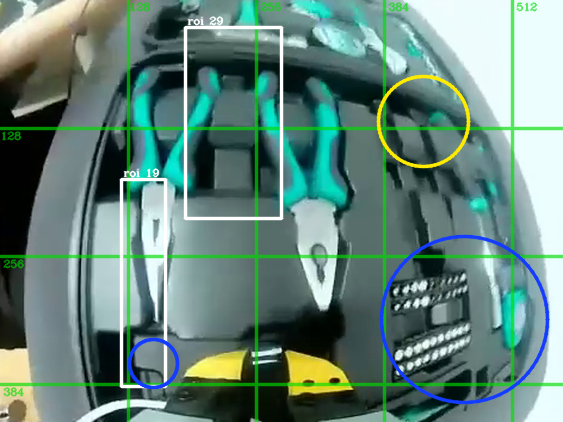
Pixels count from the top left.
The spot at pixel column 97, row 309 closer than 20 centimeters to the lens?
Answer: Yes.
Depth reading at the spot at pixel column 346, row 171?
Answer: Approximately 14.7 centimeters.
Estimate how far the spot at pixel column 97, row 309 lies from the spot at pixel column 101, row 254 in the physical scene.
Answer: Approximately 2.7 centimeters.
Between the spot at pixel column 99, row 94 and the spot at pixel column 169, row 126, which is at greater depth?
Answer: The spot at pixel column 99, row 94.
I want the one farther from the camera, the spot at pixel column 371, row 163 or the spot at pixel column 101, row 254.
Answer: The spot at pixel column 371, row 163.
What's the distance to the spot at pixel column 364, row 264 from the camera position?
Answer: Approximately 12.9 centimeters.
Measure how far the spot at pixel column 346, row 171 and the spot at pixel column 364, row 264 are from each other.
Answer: Approximately 5.5 centimeters.
